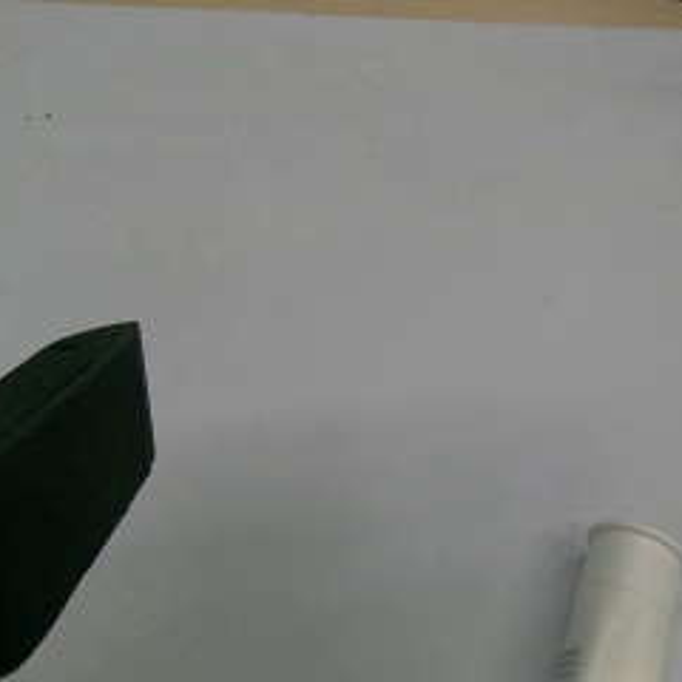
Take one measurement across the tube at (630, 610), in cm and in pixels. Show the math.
True span ≈ 2.5 cm
Endpoints: (572, 598), (672, 620)
Span in the image = √((672 - 572)² + (620 - 598)²) = 102 px
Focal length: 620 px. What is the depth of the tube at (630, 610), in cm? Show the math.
Depth = focal length · true span / span in the image = 620 · 2.5 / 102 = 15.2 cm
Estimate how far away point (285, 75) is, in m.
0.317
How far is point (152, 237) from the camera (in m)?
0.232
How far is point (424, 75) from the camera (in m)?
0.341
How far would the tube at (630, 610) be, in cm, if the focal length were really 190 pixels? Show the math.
Depth = focal length · true span / span in the image = 190 · 2.5 / 102 = 4.7 cm
